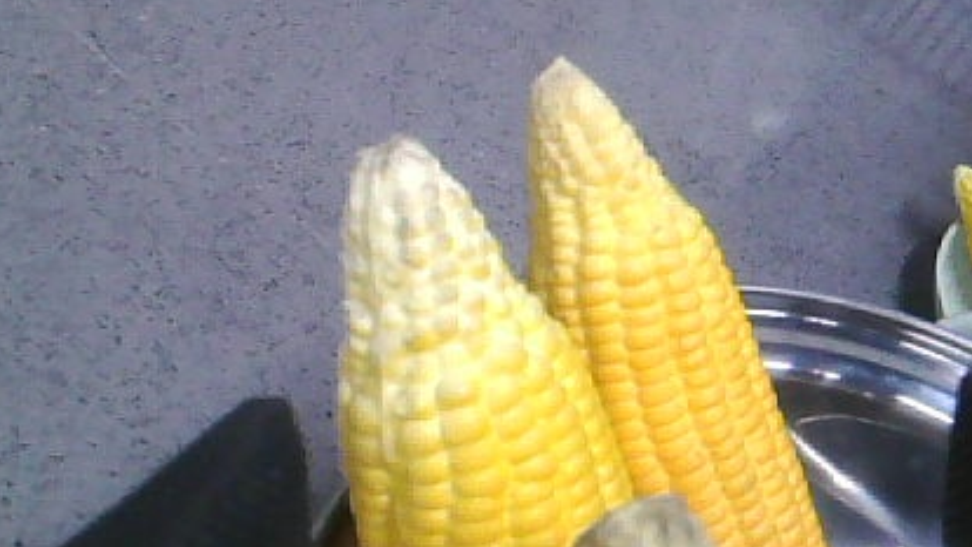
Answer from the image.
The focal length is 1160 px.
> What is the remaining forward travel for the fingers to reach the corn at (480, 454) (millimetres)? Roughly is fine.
About 41 millimeters
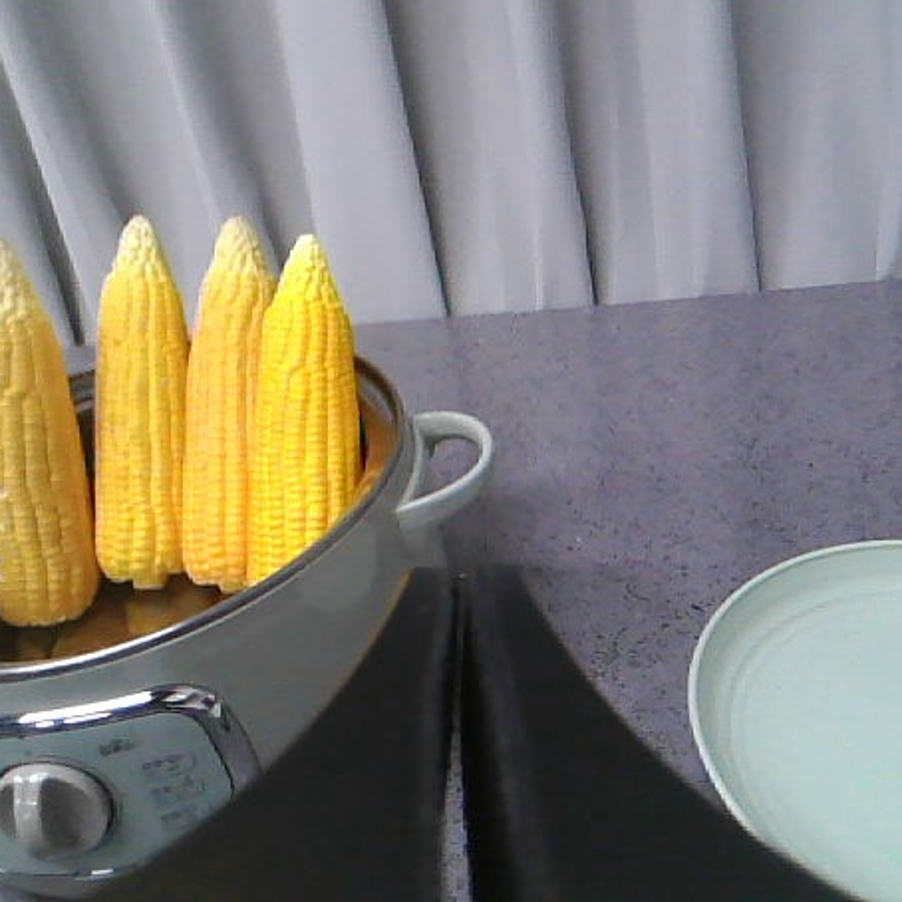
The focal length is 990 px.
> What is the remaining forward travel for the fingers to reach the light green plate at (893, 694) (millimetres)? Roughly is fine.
About 239 millimeters
